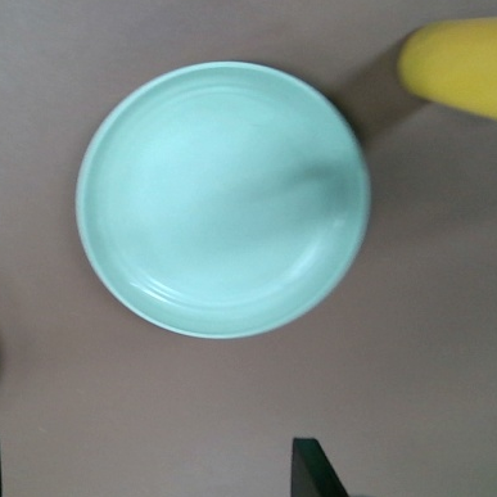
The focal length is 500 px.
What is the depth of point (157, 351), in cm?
42.3
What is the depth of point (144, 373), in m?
0.43
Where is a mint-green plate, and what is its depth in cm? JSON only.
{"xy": [222, 195], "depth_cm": 36.0}
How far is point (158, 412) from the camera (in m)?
0.45
